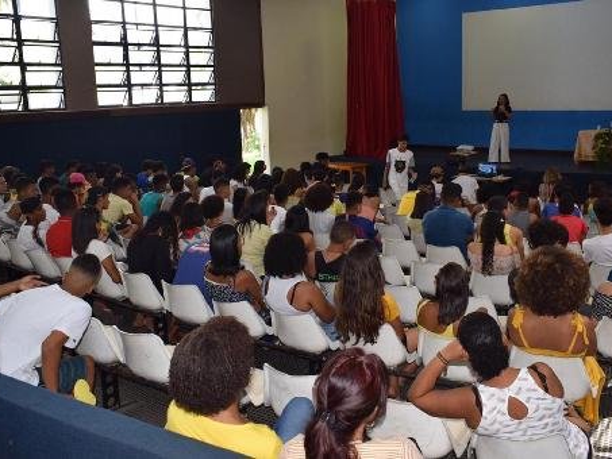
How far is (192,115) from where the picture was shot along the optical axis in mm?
12544

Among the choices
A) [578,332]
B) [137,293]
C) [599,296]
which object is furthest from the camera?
[137,293]

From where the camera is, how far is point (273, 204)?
6633 mm

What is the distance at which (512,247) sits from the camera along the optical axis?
15.6 feet

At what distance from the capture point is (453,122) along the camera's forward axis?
47.9 ft

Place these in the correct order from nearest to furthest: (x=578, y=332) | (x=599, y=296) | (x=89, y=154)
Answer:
(x=578, y=332) → (x=599, y=296) → (x=89, y=154)

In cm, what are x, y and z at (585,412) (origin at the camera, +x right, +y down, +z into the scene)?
(142, 93, 336)

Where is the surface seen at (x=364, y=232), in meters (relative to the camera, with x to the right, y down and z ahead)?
(0.51, 0.03, 5.88)

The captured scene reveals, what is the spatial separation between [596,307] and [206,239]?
2.77 m

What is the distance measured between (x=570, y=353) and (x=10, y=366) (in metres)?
2.48

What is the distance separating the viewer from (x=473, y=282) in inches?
189

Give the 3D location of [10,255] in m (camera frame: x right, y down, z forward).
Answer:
(-2.62, 0.23, 6.02)

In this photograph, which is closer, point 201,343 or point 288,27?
point 201,343

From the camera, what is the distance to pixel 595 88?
480 inches

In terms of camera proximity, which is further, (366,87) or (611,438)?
(366,87)

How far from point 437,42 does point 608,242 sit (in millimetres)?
10557

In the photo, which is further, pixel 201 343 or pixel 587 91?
pixel 587 91

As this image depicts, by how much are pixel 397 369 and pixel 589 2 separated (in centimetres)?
1074

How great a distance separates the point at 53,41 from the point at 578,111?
9.33m

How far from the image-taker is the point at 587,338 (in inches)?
120

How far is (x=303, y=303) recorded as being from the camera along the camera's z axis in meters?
3.89

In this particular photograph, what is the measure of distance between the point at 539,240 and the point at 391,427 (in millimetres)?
2482

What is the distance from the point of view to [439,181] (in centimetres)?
861
